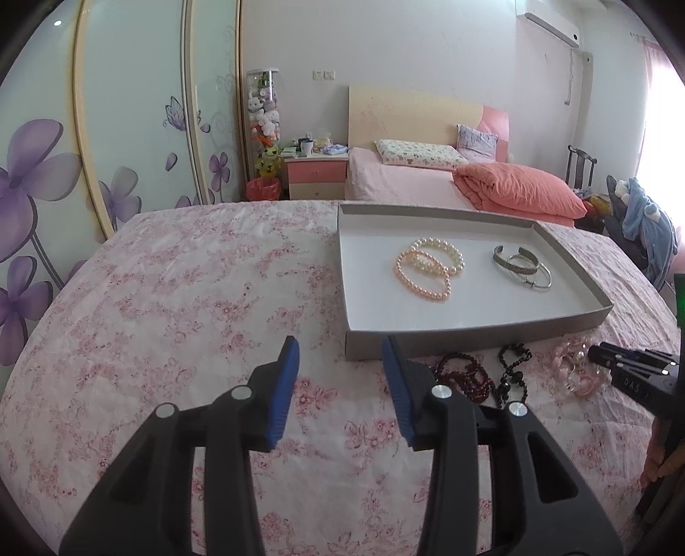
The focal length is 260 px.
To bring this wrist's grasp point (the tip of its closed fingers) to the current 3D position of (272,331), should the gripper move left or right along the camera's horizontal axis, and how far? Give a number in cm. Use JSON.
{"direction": "left", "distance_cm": 5.7}

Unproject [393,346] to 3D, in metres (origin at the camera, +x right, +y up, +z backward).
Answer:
(0.021, -0.028, -0.105)

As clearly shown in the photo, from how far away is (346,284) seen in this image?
10.08 inches

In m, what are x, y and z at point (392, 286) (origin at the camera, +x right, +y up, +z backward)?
(0.050, -0.008, -0.254)

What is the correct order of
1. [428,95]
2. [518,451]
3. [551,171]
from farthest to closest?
[551,171] → [428,95] → [518,451]

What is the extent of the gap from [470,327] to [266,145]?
6.801 feet

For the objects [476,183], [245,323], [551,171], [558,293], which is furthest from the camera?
[551,171]

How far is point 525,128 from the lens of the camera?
5.909ft

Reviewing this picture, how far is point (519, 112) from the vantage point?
1.710m

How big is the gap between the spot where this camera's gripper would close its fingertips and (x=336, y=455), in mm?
73

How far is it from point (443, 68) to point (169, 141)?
2.101 meters

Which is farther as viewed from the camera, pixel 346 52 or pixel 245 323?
pixel 346 52

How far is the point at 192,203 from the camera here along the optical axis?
126.7cm

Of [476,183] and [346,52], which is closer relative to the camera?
[476,183]

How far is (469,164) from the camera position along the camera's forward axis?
1.272 meters

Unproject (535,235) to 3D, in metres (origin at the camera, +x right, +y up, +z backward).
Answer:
(0.314, 0.071, -0.337)

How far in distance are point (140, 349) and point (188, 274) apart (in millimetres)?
108

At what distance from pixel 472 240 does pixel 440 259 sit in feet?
0.274

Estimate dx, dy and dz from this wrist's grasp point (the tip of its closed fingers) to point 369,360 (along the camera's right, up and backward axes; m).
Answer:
(0.021, -0.026, -0.059)

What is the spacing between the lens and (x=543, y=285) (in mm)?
260

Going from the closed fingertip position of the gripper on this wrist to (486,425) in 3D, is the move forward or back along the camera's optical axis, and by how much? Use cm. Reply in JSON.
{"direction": "back", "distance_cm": 6.8}

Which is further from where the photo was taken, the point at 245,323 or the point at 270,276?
the point at 270,276

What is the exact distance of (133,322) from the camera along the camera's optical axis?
0.661 feet

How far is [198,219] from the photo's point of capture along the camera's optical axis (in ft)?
1.225

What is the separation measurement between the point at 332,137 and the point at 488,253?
2026mm

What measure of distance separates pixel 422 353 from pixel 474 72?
99.90 inches

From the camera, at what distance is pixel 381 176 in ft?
4.776
